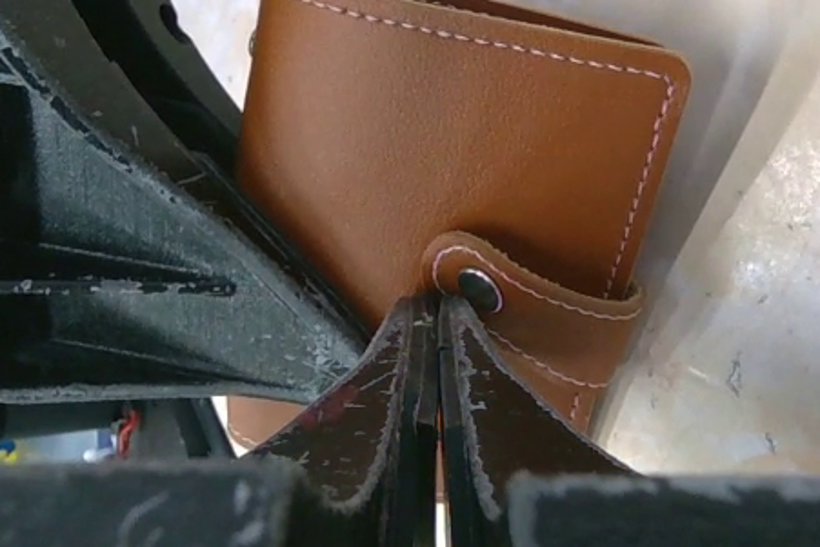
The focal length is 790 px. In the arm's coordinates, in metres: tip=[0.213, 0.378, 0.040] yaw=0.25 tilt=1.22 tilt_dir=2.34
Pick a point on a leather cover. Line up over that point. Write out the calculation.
Leather cover: pixel (457, 126)
Going straight down, the gripper lands at: (558, 309)
Gap right in the picture ~ 0.021 m (measured in the arm's xy plane; from this camera angle, the point appears left of the landing spot)
Gap up in the picture ~ 0.032 m
Picture right, in the arm's axes = (cos(yaw), sin(yaw)) = (cos(0.25), sin(0.25)) = (0.969, 0.247)
Picture up, in the arm's axes = (-sin(yaw), cos(yaw)) = (-0.247, 0.969)
Move = gap right * picture right + gap up * picture up = 0.021 * (0.969, 0.247) + 0.032 * (-0.247, 0.969) = (0.012, 0.036) m
Target = tip + move = (0.213, 0.378) + (0.012, 0.036) = (0.225, 0.414) m
Length of the move = sqrt(0.012**2 + 0.036**2) = 0.038 m
Already lined up (within 0.02 m)? 0.038 >= 0.02, so no
